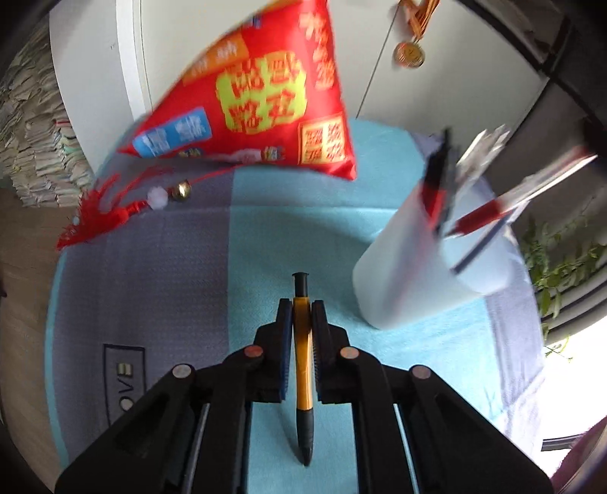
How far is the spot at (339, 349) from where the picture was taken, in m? 0.083 metres
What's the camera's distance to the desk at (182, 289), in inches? 5.9 inches
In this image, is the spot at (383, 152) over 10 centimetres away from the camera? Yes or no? yes
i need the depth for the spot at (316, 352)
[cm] 8.3 centimetres
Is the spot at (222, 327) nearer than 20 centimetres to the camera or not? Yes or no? yes
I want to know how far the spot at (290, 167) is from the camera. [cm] 22.4 centimetres
